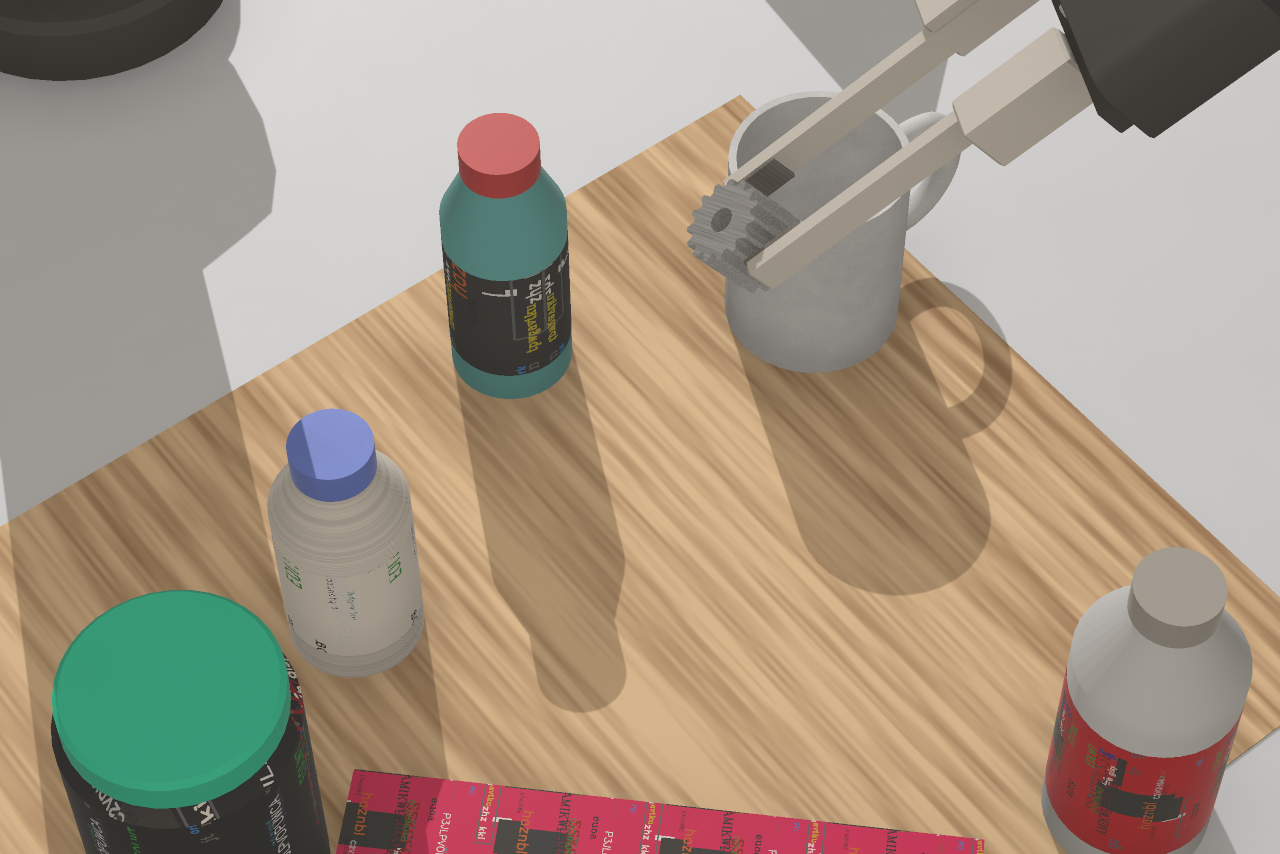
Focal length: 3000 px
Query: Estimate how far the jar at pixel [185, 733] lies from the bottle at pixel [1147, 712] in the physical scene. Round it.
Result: Around 12 inches
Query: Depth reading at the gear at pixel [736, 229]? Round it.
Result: Around 36 inches
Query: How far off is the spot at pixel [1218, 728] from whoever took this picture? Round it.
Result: Around 38 inches
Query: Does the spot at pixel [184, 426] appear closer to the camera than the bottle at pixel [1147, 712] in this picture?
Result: Nope
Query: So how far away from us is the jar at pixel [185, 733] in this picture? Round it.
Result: Around 37 inches
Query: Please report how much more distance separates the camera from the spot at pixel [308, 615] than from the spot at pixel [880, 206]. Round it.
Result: Around 6 inches
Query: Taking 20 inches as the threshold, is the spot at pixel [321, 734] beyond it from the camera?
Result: Yep
